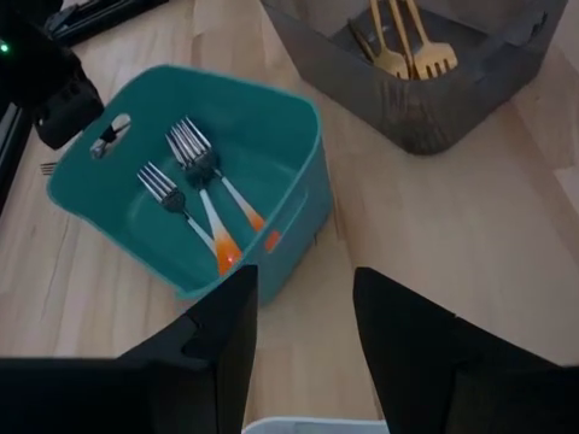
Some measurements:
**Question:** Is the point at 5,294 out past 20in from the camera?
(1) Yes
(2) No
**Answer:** 2

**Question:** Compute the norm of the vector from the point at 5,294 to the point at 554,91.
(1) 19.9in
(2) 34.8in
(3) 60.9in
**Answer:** 1

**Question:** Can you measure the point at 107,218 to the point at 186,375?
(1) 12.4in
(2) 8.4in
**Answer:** 1

